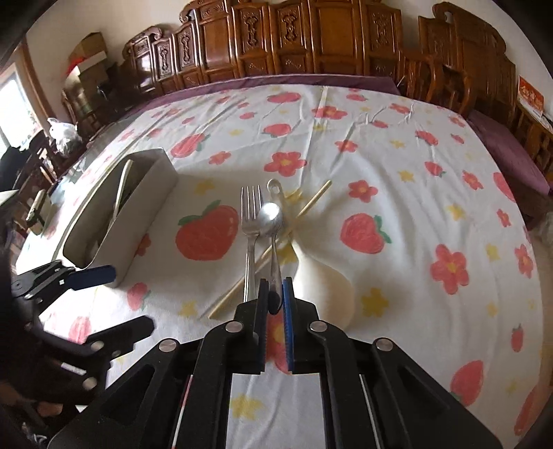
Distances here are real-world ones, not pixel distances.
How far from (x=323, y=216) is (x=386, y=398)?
0.191m

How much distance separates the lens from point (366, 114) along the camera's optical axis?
342mm

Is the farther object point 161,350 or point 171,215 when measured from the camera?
point 171,215

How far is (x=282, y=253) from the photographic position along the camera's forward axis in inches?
8.02

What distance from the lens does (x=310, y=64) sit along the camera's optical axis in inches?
33.73

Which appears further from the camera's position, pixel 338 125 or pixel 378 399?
pixel 338 125

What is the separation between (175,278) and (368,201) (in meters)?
0.228

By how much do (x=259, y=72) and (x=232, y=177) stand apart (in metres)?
1.094

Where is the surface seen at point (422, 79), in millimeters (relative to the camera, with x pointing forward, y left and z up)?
(450, -505, 525)

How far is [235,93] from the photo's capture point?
497 millimetres

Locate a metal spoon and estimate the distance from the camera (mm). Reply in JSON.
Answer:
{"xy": [270, 216], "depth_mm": 215}

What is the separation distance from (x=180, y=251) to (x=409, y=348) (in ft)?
0.818

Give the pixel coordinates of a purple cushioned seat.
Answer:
[508,152]

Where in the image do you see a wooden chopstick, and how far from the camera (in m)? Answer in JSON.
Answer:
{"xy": [311, 202], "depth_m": 0.234}

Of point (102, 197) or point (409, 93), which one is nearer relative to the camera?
point (102, 197)

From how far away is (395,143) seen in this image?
0.923 feet

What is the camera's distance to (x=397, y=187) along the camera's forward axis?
0.755 ft

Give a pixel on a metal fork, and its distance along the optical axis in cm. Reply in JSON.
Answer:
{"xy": [249, 220], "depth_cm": 22.9}

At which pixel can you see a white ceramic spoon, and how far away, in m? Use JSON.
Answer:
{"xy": [332, 284], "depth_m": 0.161}

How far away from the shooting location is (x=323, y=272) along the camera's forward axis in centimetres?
16.9

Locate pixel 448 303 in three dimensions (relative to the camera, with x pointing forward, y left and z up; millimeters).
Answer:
(145, -165, -67)

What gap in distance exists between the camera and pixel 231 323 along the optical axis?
7.9cm
